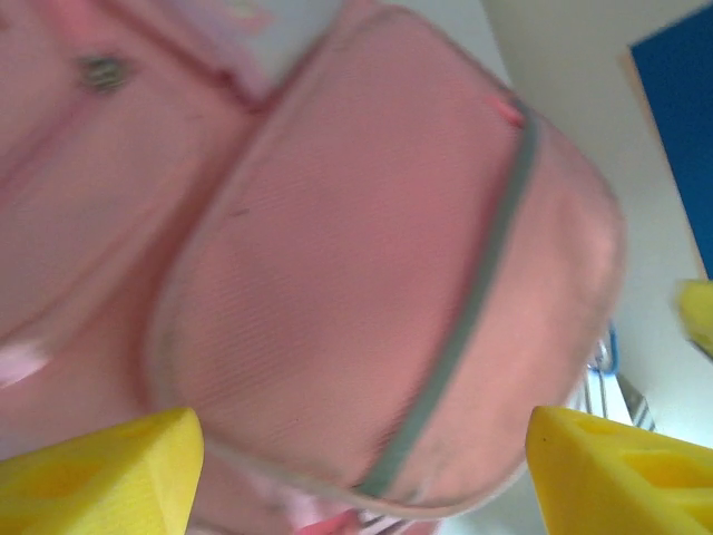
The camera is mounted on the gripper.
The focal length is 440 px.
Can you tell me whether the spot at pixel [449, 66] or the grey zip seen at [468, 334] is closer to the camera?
The grey zip seen at [468, 334].
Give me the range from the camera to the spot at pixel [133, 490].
2.7 in.
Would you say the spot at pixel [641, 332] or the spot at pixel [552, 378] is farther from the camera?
The spot at pixel [641, 332].
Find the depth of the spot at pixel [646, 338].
25.5 in.
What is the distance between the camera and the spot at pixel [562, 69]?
24.4 in.
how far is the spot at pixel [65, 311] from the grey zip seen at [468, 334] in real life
5.4 in.
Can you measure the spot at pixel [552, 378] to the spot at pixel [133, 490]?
6.4 in.
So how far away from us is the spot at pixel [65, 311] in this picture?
5.1 in.
